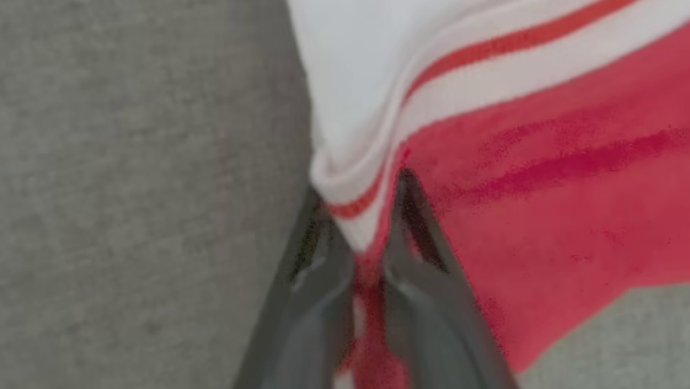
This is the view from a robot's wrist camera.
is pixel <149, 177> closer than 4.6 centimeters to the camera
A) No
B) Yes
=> A
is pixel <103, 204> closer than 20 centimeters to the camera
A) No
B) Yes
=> B
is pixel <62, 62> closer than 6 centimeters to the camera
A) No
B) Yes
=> A
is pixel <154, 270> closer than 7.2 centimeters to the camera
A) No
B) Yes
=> A
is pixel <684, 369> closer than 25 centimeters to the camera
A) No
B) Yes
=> B
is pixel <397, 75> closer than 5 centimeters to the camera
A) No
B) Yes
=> A
